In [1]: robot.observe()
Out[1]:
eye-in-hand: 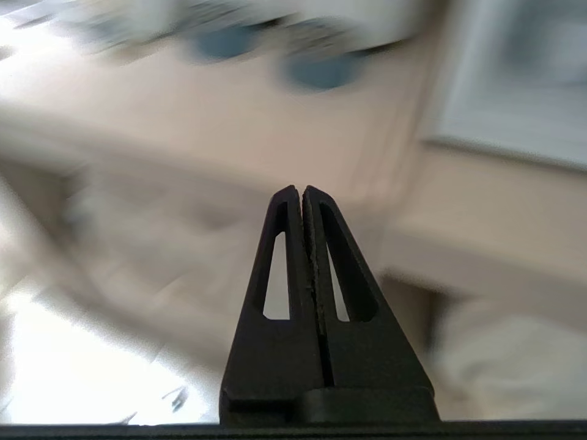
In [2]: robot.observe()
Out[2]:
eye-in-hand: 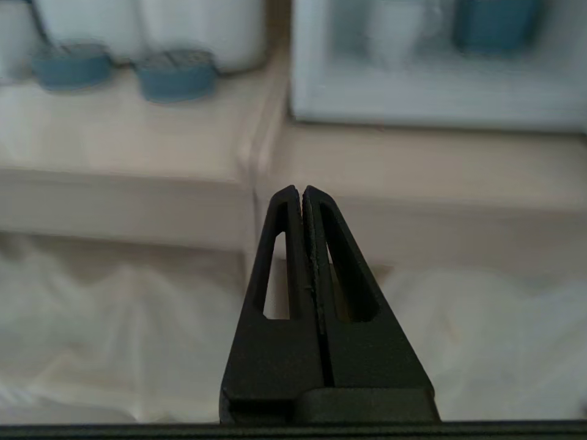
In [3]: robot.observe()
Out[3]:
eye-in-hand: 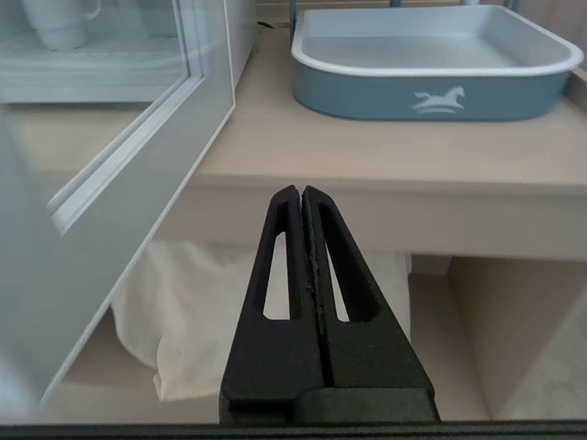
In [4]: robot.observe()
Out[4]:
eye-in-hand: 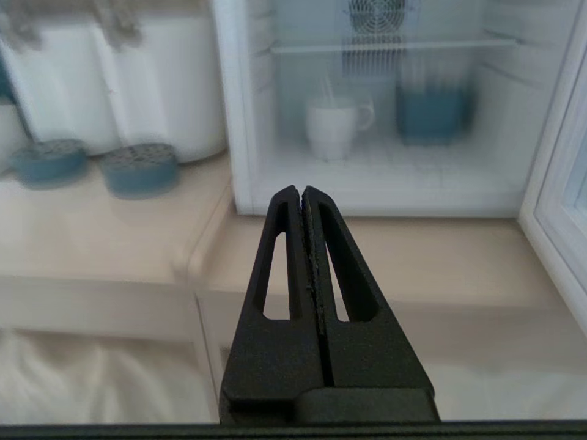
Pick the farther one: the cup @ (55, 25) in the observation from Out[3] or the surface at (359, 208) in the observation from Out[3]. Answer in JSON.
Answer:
{"answer": "cup @ (55, 25) in the observation from Out[3]"}
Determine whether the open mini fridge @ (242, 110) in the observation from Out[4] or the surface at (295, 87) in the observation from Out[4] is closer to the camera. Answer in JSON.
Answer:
{"answer": "open mini fridge @ (242, 110) in the observation from Out[4]"}
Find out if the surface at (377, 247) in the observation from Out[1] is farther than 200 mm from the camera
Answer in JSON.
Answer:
{"answer": true}
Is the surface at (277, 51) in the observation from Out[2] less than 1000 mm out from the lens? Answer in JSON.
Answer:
{"answer": true}
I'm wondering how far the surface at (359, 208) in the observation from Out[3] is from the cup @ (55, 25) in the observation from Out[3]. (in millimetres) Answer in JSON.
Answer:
{"answer_mm": 469}
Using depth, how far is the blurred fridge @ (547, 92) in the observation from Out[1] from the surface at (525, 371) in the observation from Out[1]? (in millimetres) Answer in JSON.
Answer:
{"answer_mm": 469}
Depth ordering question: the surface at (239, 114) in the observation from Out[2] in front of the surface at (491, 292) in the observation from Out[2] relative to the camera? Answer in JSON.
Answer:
{"answer": true}
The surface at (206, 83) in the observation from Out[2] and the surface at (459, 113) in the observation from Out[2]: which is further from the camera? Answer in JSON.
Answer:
{"answer": "surface at (206, 83) in the observation from Out[2]"}
